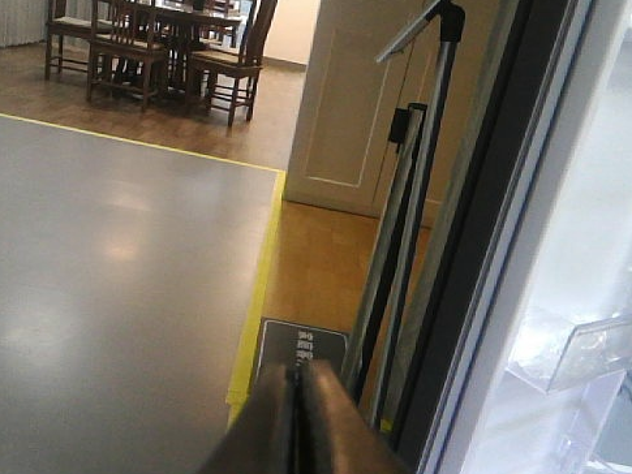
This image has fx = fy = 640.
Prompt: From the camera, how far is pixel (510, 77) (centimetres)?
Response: around 65.5 centimetres

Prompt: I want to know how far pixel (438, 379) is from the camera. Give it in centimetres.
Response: around 74.3 centimetres

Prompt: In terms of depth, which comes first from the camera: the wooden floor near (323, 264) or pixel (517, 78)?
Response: pixel (517, 78)

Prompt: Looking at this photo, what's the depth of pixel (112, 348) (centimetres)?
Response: around 185.2 centimetres

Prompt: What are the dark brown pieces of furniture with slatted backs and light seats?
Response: They are wooden chairs.

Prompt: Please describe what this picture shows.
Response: The picture shows an indoor space with a large smooth grey surface bordered by yellow tape, a wooden floor, a dining table with wooden chairs in the background, and a tall metal-framed structure with a white interior on the right.

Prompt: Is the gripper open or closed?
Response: The gripper appears to be closed, as the dark, blurred parts at the bottom edge of the view are nearly together.

